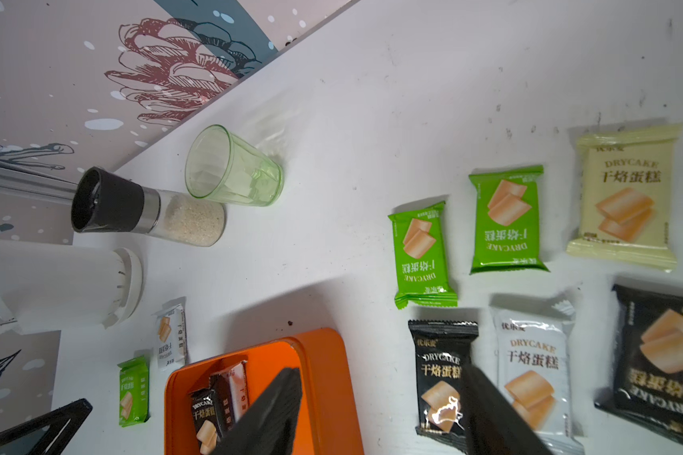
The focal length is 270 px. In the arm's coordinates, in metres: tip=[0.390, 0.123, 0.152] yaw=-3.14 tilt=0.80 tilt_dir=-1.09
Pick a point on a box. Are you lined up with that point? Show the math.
Box: pixel (325, 385)
Going straight down, the gripper lands at: (448, 334)
Offset right in the image ≈ -0.096 m
Offset up in the image ≈ -0.041 m
Image right, in the arm's axes = (cos(yaw), sin(yaw)) = (cos(-3.14), sin(-3.14)) = (-1.000, -0.002)
Image up, in the arm's axes = (-sin(yaw), cos(yaw)) = (0.002, -1.000)
Move = offset right × image right + offset up × image up = -0.096 × (-1.000, -0.002) + (-0.041) × (0.002, -1.000) = (0.096, 0.041) m
Goal = tip + move = (0.390, 0.123) + (0.096, 0.041) = (0.486, 0.164) m
Length of the move = √(0.096² + 0.041²) = 0.104 m
Lined up (within 0.02 m)? 0.104 ≥ 0.02, so no
